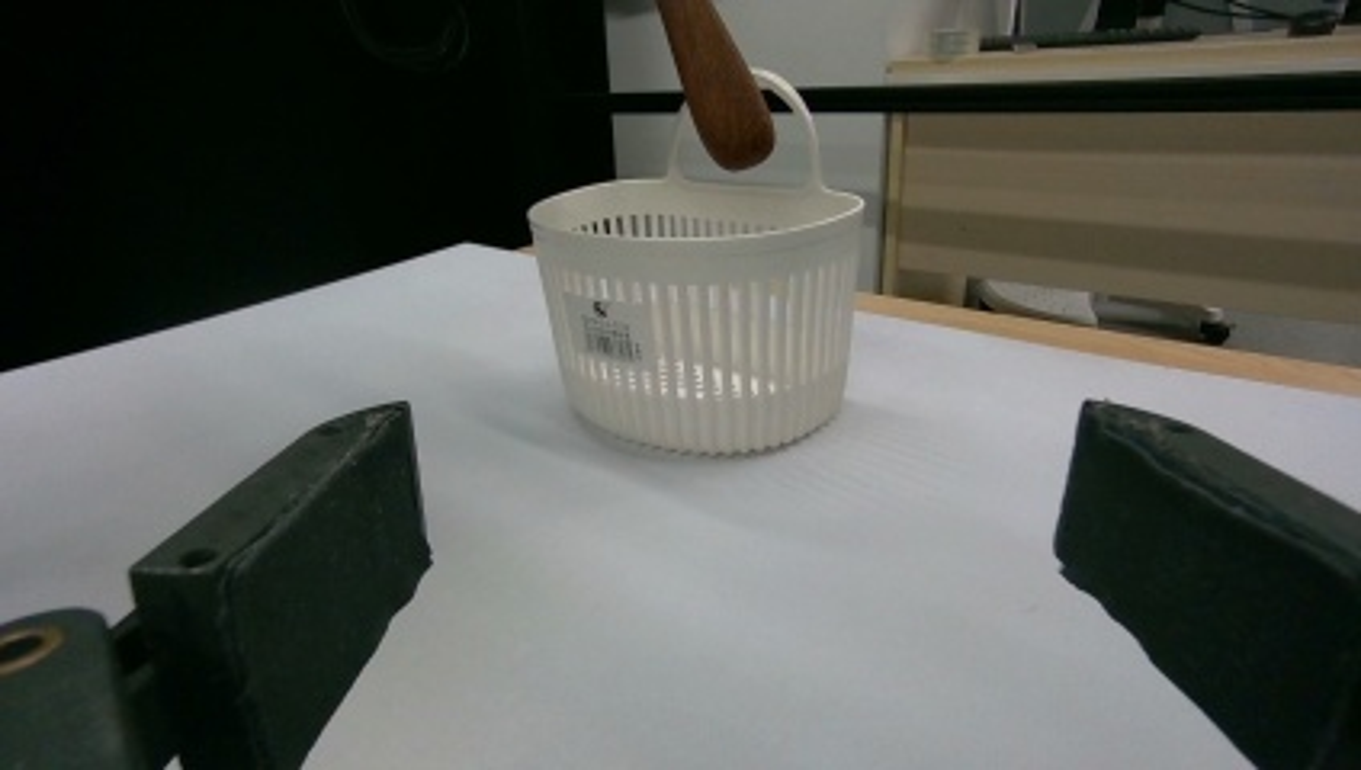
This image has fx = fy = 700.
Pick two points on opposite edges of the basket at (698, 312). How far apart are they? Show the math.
True span: about 16.4 cm
Edge pixels: (561, 383), (860, 201)
Span in the image = sqrt((860 - 561)^2 + (383 - 201)^2) = 350 px
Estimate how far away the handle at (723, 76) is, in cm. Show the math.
True span: about 2.6 cm
Edge pixels: (685, 92), (747, 67)
Span in the image = sqrt((747 - 685)^2 + (92 - 67)^2) = 67 px
Depth = focal length * true span / span in the image = 700 * 2.6 / 67 = 27.2 cm
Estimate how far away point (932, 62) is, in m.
1.298
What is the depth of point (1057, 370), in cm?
37.3
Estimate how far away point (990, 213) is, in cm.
137.0
